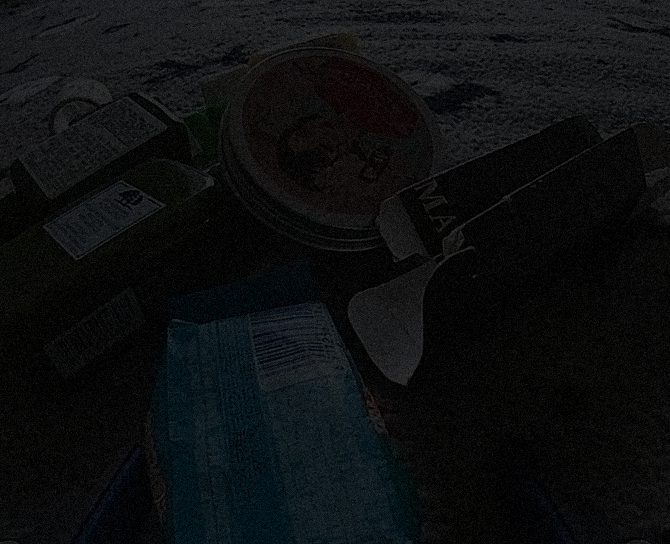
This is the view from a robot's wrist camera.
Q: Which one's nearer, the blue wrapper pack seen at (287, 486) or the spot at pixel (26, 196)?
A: blue wrapper pack seen at (287, 486)
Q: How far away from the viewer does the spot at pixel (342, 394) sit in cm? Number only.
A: 9.8
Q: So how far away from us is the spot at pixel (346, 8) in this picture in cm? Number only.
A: 38.7
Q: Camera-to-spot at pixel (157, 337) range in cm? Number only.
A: 13.8
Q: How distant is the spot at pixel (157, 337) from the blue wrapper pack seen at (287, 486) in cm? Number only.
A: 7.2
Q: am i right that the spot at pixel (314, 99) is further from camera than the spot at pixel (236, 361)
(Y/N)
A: Y
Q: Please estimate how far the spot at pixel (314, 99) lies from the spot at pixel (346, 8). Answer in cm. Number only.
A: 29.2
